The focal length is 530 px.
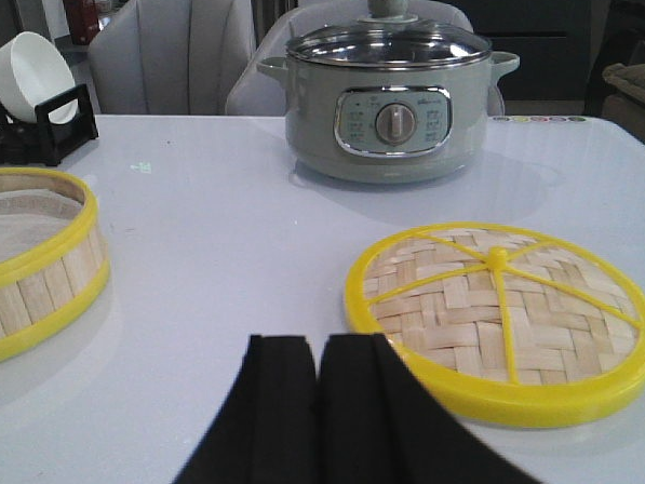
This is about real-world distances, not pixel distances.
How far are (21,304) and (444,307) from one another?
292 mm

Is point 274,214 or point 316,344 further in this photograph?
point 274,214

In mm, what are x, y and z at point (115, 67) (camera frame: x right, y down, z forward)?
(-575, -484, 1465)

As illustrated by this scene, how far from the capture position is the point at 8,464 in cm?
29.9

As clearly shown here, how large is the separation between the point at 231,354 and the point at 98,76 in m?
1.336

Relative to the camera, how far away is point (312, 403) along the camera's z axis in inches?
3.71

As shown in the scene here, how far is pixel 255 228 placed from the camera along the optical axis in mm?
536

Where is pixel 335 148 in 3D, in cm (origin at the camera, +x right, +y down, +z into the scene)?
(1.4, -10.3, 58.1)

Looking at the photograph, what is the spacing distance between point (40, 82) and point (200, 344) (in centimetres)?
53.6

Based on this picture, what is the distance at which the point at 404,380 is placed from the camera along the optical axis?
0.098 meters

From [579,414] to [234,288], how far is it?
0.263 m

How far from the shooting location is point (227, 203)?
0.587m

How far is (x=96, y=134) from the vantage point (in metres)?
0.780

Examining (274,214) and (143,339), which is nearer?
(143,339)

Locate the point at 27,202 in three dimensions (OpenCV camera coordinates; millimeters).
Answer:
(-280, -38, 503)

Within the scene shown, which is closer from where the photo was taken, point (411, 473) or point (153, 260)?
point (411, 473)

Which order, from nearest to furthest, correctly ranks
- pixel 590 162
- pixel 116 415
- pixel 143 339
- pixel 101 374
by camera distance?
pixel 116 415
pixel 101 374
pixel 143 339
pixel 590 162

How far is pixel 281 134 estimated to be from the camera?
79.1 centimetres

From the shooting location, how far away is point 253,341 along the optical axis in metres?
0.114

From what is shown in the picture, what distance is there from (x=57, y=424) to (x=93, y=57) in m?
1.360

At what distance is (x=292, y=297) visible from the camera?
0.434 m

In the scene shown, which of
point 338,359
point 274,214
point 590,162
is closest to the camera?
point 338,359

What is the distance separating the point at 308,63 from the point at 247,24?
2.963 feet
